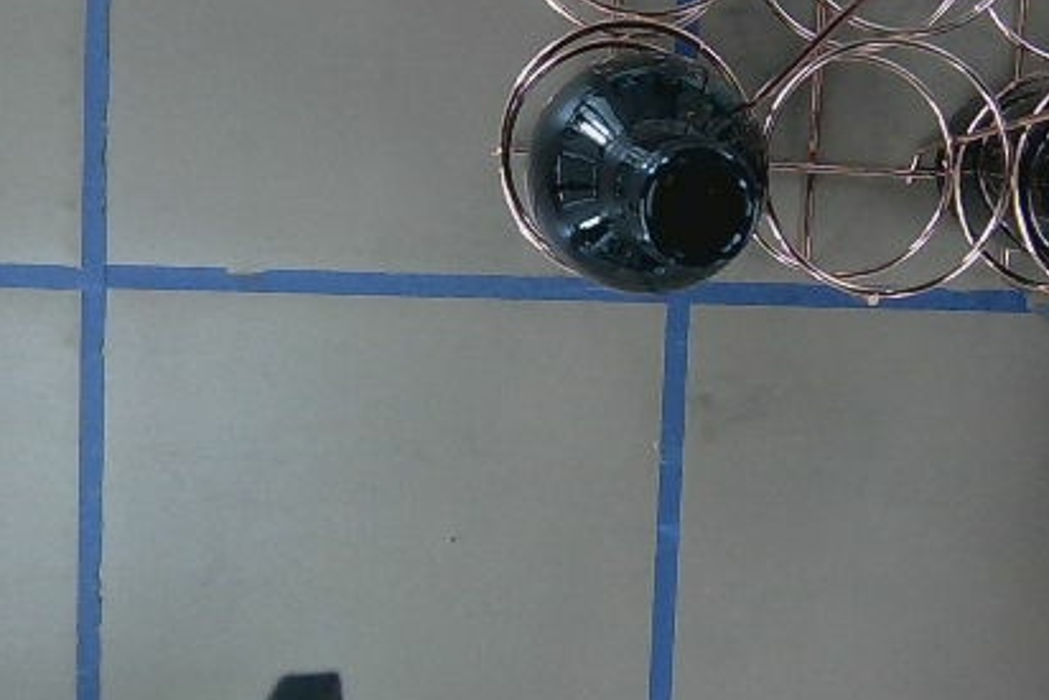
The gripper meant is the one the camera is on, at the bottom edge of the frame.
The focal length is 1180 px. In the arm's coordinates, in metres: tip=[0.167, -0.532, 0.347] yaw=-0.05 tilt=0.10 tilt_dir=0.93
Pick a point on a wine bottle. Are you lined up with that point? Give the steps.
Wine bottle: pixel (635, 174)
Going straight down, the gripper lands at: (594, 388)
Offset right in the image ~ 0.000 m
Offset up in the image ~ 0.076 m
Image right, in the arm's axes = (cos(yaw), sin(yaw)) = (cos(-0.05), sin(-0.05)) = (0.999, -0.050)
Image up, in the arm's axes = (-sin(yaw), cos(yaw)) = (0.050, 0.999)
Move = offset right * image right + offset up * image up = 0.000 * (0.999, -0.050) + 0.076 * (0.050, 0.999) = (0.004, 0.076) m
Goal = tip + move = (0.167, -0.532) + (0.004, 0.076) = (0.171, -0.456) m
Length of the move = sqrt(0.004**2 + 0.076**2) = 0.076 m
Lined up (within 0.02 m)? 0.076 >= 0.02, so no
